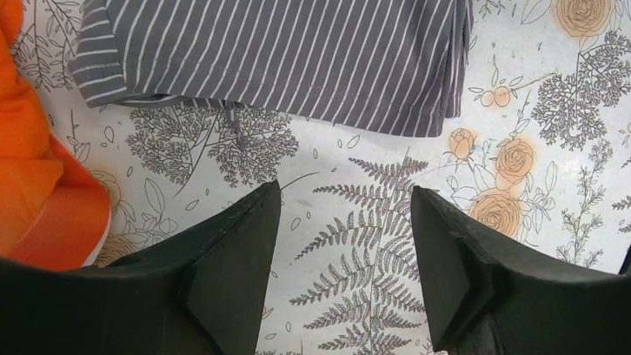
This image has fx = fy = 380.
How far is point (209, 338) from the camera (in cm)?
7.6
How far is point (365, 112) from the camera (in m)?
0.22
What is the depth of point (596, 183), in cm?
25.6
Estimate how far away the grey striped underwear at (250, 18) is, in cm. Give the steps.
Physical span ~ 20.8 cm
Endpoints: (85, 3), (468, 39)
Span in pixels = sqrt((468 - 85)**2 + (39 - 3)**2) = 385 px
Depth = focal length * physical span / span in pixels = 380 * 20.8 / 385 = 20.5 cm
